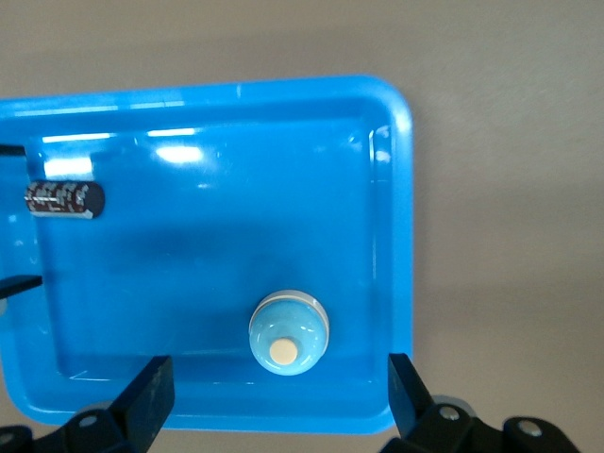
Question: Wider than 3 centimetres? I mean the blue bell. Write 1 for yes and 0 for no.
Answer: 1

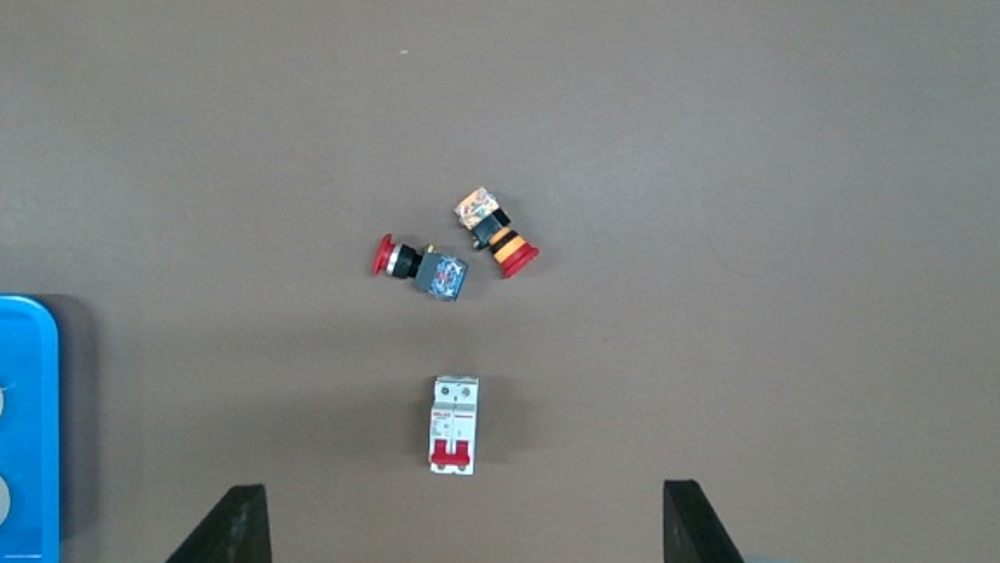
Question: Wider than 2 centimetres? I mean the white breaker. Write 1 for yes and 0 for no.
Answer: 1

